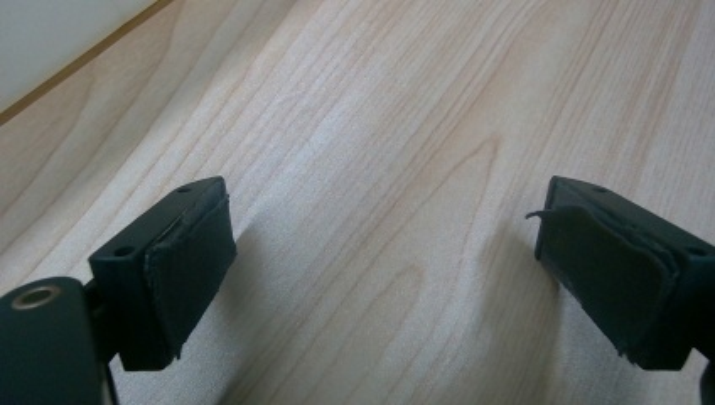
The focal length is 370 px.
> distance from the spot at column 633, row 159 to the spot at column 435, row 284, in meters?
About 0.075 m.
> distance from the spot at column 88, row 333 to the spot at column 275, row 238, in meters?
About 0.054 m.
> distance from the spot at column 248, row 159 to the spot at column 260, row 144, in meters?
About 0.006 m.
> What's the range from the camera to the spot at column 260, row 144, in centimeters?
About 11.4 cm.
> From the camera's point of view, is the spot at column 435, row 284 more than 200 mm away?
No.
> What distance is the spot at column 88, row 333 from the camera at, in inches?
About 2.0 in.
